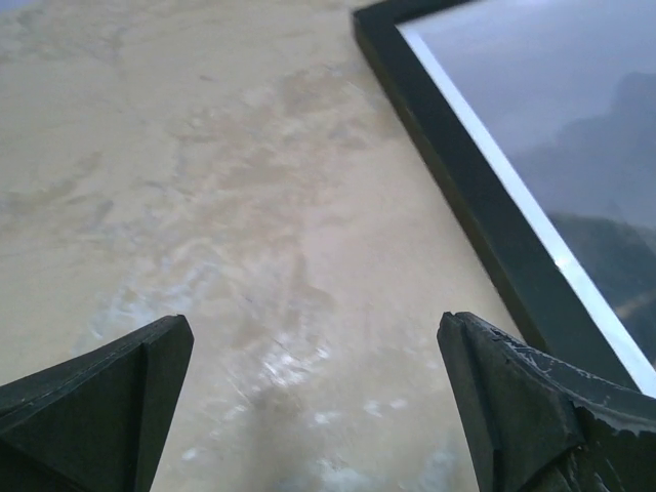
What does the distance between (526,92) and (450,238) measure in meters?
0.095

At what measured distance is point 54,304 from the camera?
0.224 meters

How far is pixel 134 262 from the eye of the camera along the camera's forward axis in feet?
0.752

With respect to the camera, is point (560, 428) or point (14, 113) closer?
point (560, 428)

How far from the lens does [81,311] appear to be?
219 millimetres

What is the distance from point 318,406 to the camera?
0.176m

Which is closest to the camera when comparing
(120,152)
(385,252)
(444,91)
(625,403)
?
(625,403)

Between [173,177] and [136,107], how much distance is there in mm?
77

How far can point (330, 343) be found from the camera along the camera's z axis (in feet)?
0.617

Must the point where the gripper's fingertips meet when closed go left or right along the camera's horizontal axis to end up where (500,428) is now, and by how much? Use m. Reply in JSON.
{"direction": "right", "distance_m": 0.046}

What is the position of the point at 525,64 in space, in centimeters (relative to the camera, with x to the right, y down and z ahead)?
(11.0, -10.1, 24.1)

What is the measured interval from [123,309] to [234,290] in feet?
0.183

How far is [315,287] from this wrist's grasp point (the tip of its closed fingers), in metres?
0.056

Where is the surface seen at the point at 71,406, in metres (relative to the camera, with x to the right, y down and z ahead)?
(-0.049, 0.031, 0.085)

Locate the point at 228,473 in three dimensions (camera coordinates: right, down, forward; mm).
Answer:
(-38, 87, 169)

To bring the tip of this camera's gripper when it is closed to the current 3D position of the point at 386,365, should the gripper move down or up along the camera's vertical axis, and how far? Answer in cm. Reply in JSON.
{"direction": "down", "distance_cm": 2.2}

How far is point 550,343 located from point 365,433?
0.251ft

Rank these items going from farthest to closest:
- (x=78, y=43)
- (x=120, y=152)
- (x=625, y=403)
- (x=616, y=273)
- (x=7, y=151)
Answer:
(x=78, y=43) → (x=7, y=151) → (x=120, y=152) → (x=616, y=273) → (x=625, y=403)

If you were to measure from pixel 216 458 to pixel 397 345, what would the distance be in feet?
0.276

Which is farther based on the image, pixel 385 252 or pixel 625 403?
pixel 385 252

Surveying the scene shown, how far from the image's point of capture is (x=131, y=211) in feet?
0.814

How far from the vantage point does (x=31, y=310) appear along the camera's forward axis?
8.86 inches

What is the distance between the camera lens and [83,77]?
1.065ft

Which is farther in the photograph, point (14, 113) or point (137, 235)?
point (14, 113)

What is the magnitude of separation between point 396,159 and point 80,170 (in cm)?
19.2

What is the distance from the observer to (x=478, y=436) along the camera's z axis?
4.92 inches

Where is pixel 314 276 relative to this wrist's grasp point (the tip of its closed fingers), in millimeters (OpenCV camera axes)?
(-3, -12, 58)
